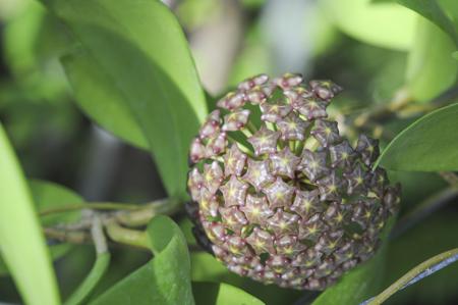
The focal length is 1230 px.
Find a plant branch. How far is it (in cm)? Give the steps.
Location: (91, 207)
Edges: (40, 212), (142, 204)
Span in the image = sqrt((142 - 40)**2 + (212 - 204)**2) = 102 px
Actual span ~ 3.0 cm
Depth = focal length * actual span / span in the image = 1230 * 3.0 / 102 = 36.2 cm
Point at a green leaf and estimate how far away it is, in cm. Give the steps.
Location: (102, 99)
Edges: (66, 56), (147, 149)
Span in the image = sqrt((147 - 66)**2 + (149 - 56)**2) = 123 px
Actual span ~ 3.8 cm
Depth = focal length * actual span / span in the image = 1230 * 3.8 / 123 = 38.0 cm
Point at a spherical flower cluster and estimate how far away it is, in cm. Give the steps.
Location: (285, 186)
Edges: (226, 96), (342, 273)
Span in the image = sqrt((342 - 226)**2 + (273 - 96)**2) = 212 px
Actual span ~ 5.4 cm
Depth = focal length * actual span / span in the image = 1230 * 5.4 / 212 = 31.3 cm
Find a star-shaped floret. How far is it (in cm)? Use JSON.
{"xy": [292, 126], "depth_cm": 31.0}
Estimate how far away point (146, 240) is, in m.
0.33
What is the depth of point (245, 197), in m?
0.31
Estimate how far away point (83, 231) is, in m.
0.35
